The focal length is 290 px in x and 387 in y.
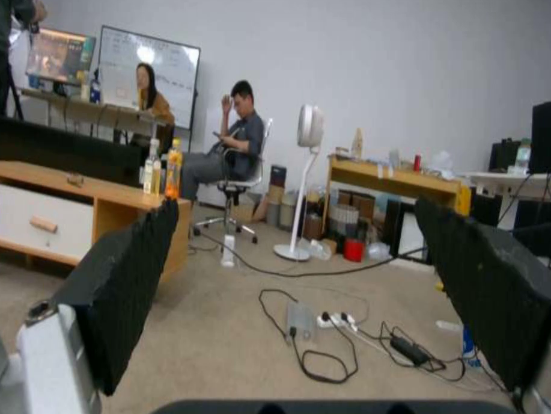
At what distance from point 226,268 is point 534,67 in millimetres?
4666

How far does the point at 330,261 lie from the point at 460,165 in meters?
2.63

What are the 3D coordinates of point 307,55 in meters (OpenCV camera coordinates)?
(0.460, -1.617, 4.156)

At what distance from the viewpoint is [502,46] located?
3962 millimetres

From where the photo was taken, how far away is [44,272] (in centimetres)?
144.4

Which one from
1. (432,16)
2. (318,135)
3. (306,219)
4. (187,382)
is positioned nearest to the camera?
(187,382)

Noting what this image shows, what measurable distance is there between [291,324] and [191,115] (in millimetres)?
3470

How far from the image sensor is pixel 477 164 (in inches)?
159.05

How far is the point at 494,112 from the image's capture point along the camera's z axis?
4.02 m

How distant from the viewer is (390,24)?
13.244ft

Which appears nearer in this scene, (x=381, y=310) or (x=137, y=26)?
(x=381, y=310)

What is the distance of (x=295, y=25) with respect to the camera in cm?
414.6

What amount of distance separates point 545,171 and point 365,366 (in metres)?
1.05

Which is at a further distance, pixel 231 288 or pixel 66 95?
pixel 66 95

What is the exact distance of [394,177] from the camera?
124.20 inches

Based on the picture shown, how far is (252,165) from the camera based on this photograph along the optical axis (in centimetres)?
268.6

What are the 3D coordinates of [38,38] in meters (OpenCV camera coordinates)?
(-2.175, -1.158, 2.683)

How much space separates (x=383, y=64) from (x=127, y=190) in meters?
3.79

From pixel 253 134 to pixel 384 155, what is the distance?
7.492 ft

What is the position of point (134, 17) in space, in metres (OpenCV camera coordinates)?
(-2.092, -2.108, 4.327)

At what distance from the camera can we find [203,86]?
14.213ft

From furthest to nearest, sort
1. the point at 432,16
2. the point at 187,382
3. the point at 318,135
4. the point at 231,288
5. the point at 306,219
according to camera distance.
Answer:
the point at 432,16 > the point at 306,219 > the point at 318,135 > the point at 231,288 > the point at 187,382

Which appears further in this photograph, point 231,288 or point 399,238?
point 399,238
